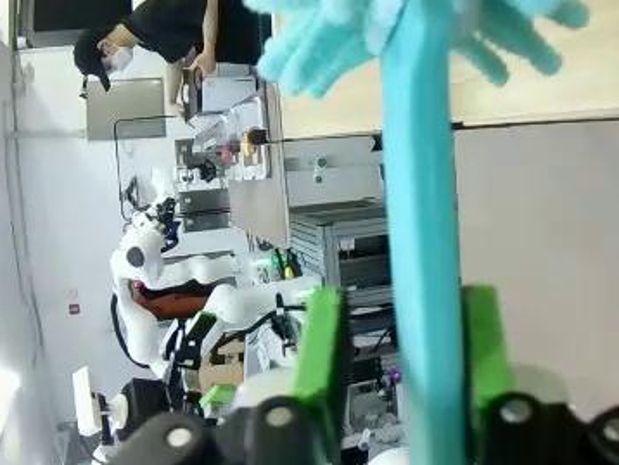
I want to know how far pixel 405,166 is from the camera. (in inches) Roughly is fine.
It's about 5 inches away.
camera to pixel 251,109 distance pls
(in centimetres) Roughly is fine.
About 241 centimetres from the camera.
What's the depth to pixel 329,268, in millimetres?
It's about 2399 millimetres away.
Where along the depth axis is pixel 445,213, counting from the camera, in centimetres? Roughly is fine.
The depth is 12 centimetres.
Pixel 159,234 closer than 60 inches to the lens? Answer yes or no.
No
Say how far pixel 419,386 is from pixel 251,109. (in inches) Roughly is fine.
About 93 inches, straight-line.
